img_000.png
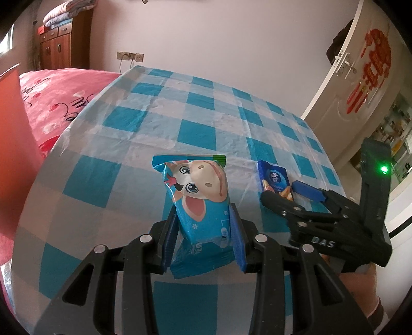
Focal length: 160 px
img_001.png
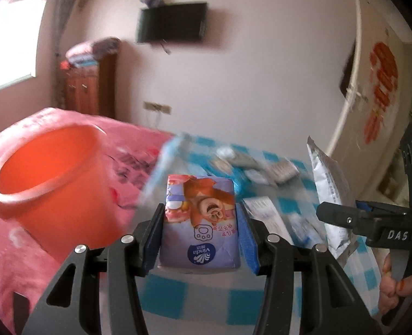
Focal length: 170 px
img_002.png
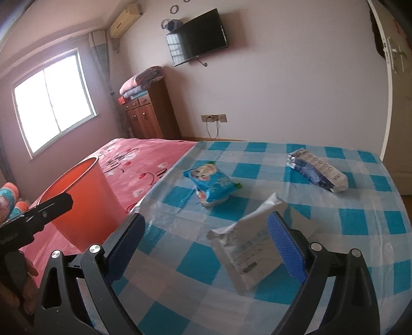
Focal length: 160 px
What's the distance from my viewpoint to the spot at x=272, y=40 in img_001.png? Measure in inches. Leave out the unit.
40.1
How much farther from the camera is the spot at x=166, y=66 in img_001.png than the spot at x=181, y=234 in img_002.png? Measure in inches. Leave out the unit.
45.4
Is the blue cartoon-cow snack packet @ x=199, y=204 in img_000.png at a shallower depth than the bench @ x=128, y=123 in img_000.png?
yes
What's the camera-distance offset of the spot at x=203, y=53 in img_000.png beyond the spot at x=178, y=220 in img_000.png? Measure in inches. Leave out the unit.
39.7
